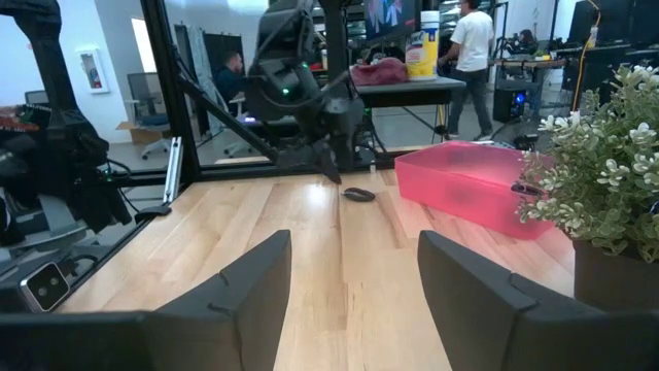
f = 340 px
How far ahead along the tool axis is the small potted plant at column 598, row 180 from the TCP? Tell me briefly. Something like 12.2 centimetres.
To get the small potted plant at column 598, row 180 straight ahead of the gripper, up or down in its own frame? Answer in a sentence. In the gripper's own frame, the vertical direction toward the small potted plant at column 598, row 180 is down.
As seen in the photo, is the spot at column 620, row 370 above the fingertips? No.
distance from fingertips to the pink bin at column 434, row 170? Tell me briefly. 44.4 centimetres in a straight line.
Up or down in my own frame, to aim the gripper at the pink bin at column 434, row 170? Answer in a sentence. In the gripper frame, pointing straight at the pink bin at column 434, row 170 requires the gripper to move down.
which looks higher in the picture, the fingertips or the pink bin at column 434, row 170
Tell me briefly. The pink bin at column 434, row 170 is higher in the picture.
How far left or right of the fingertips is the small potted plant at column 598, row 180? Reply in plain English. 17.9 centimetres right to line up with the small potted plant at column 598, row 180.
